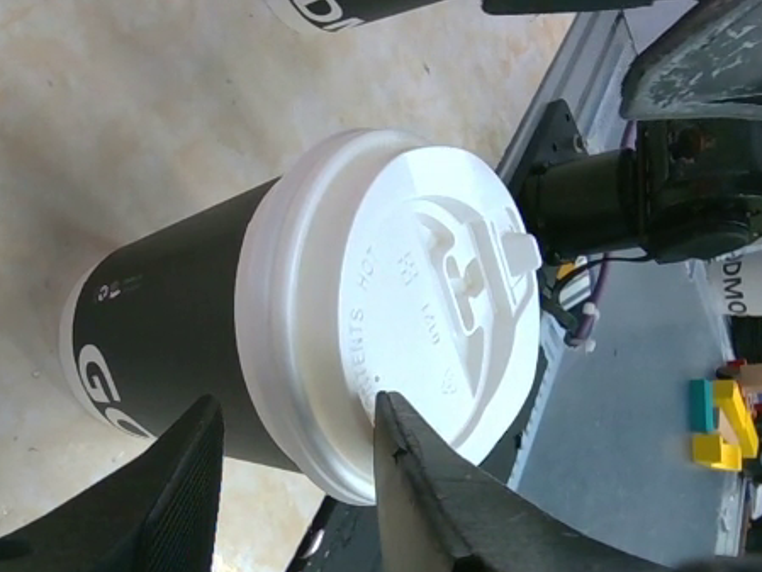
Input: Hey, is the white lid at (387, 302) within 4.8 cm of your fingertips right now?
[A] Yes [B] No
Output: [A] Yes
